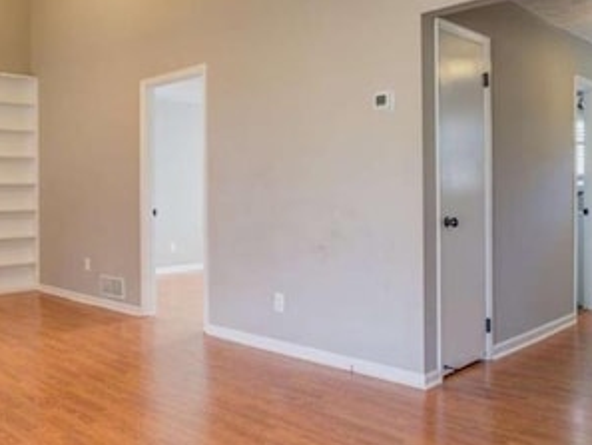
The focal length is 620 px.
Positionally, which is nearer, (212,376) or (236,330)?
(212,376)

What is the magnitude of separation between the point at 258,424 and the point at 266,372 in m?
0.85

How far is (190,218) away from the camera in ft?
29.7

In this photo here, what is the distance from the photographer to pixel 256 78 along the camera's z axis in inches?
176

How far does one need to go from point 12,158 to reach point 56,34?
1464mm

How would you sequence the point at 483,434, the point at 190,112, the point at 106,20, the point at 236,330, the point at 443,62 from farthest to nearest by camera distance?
the point at 190,112 > the point at 106,20 > the point at 236,330 > the point at 443,62 > the point at 483,434

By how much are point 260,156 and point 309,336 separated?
129 cm

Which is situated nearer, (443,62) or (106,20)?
(443,62)

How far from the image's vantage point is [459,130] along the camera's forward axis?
13.4 feet

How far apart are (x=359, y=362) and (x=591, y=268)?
132 inches

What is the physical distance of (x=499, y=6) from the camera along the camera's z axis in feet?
14.8

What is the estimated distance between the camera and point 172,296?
6.65 metres

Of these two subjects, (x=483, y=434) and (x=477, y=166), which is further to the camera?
(x=477, y=166)

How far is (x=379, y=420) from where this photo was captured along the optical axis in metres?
3.28

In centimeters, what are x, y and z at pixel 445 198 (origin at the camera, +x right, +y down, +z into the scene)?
(88, -16, 395)

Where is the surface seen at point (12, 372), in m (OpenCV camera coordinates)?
(-1.79, 0.94, 3.79)

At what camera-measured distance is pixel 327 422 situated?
10.6 ft

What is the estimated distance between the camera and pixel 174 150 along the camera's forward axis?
8.88 m

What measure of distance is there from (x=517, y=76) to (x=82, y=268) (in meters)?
4.31

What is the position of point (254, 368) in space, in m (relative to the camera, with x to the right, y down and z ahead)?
(-0.29, 0.92, 4.08)

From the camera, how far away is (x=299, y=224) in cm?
428

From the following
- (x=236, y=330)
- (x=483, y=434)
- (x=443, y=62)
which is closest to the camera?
(x=483, y=434)

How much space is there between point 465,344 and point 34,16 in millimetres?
5557
